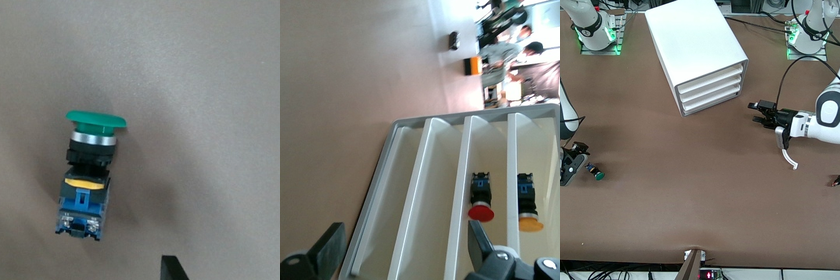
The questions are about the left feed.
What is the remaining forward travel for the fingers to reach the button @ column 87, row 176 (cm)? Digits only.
2.7
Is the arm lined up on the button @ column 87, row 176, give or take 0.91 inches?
no
